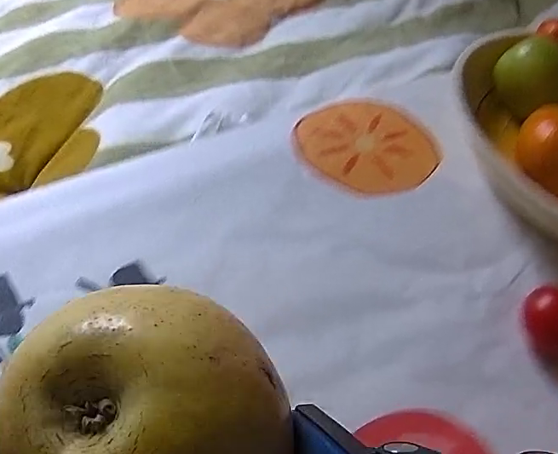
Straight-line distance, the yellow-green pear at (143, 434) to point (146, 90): 62.9 centimeters.
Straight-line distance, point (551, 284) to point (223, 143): 19.7 centimeters.
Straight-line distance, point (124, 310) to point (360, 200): 22.7 centimeters.
